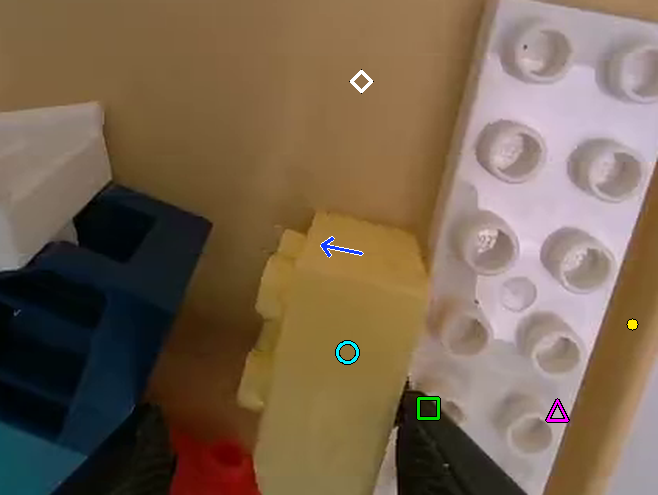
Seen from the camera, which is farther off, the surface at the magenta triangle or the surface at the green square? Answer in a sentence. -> Of the surface at the magenta triangle and the surface at the green square, the one farther from the camera is the surface at the magenta triangle.
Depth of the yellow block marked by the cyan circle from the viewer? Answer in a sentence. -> Measured from the camera, the yellow block marked by the cyan circle is 93 mm away.
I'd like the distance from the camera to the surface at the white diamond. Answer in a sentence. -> In this image, the depth of the surface at the white diamond is roughly 108 mm.
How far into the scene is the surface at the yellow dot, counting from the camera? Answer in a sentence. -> The range from the camera to the surface at the yellow dot is 117 mm.
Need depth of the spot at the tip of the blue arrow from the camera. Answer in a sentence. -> The distance between the camera and the spot at the tip of the blue arrow comes out to 100 mm.
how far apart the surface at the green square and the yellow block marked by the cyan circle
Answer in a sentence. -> The actual distance between the surface at the green square and the yellow block marked by the cyan circle is close to 14 mm.
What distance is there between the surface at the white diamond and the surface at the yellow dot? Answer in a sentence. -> The segment joining the surface at the white diamond and the surface at the yellow dot has a length of 67 mm.
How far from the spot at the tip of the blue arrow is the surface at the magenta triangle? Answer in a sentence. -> From the surface at the magenta triangle to the spot at the tip of the blue arrow it is 56 mm.
